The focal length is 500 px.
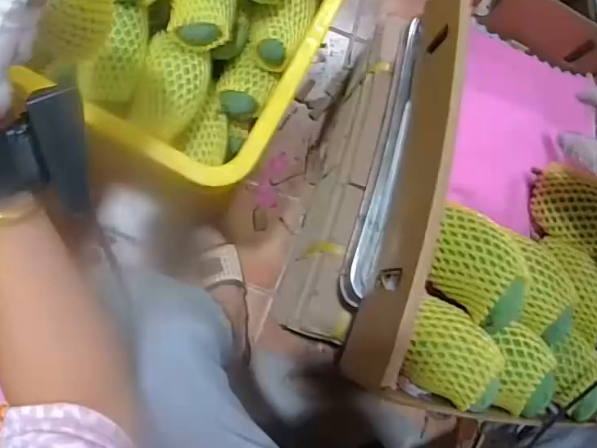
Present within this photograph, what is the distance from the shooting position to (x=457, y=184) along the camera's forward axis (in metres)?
0.532

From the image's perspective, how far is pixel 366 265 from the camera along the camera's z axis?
19.25 inches

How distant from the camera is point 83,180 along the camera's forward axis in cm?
26.1

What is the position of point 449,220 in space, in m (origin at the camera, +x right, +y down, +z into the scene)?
(0.134, 0.000, 0.428)

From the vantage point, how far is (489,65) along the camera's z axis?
0.549 meters

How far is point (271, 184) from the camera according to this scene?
74.3cm

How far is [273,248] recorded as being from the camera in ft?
2.425

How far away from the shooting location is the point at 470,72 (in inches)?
21.59

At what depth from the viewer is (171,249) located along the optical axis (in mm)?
664

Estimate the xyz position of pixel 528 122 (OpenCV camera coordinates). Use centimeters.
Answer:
(27.8, -10.3, 54.2)

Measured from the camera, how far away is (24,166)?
23.5 cm

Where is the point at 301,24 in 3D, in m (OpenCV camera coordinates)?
(0.009, -0.203, 0.492)
